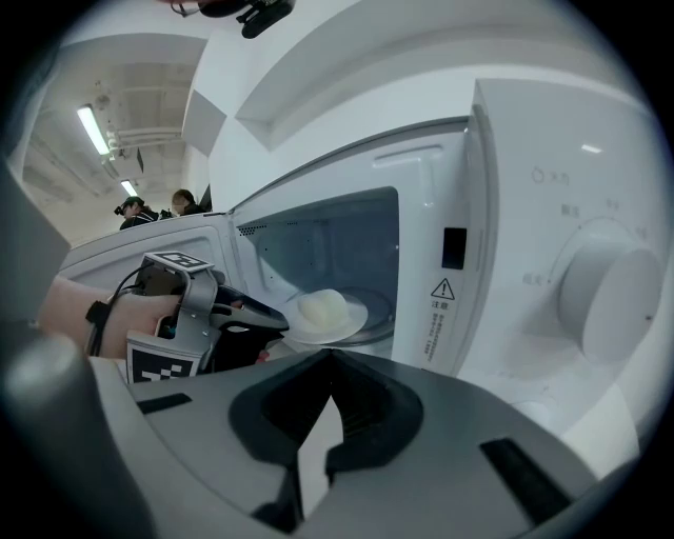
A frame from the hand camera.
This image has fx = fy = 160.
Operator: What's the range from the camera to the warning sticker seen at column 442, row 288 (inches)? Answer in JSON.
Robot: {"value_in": 3.1}
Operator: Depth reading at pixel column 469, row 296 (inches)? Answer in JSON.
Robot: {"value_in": 2.7}
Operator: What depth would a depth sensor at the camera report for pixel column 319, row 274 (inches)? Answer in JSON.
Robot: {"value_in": 17.8}
